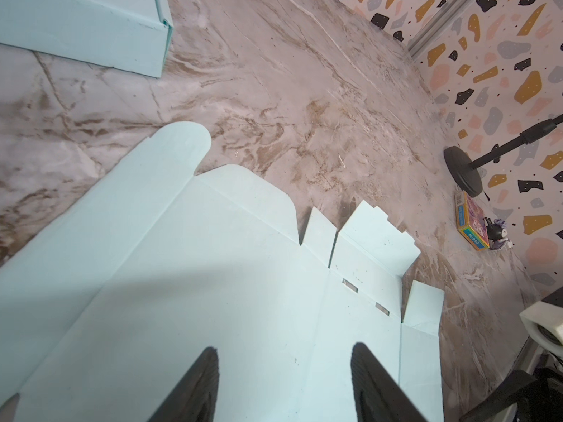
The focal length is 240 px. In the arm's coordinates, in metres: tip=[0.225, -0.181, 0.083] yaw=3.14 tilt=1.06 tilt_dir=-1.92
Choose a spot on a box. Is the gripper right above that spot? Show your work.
Box: at (471, 227)
Where the gripper would land: (218, 364)
Offset right in the picture ≈ 0.403 m
Offset up in the picture ≈ 0.184 m
Picture right, in the arm's axes = (cos(yaw), sin(yaw)) = (cos(3.14), sin(3.14)) = (-1.000, 0.002)
Picture up, in the arm's axes = (-sin(yaw), cos(yaw)) = (-0.002, -1.000)
Move = offset right × picture right + offset up × picture up = 0.403 × (-1.000, 0.002) + 0.184 × (-0.002, -1.000) = (-0.403, -0.183) m
Goal = tip + move = (0.225, -0.181) + (-0.403, -0.183) = (-0.178, -0.364) m
Distance to move = √((-0.403)² + (-0.183)²) = 0.443 m
Lined up (within 0.02 m)? 0.443 ≥ 0.02, so no
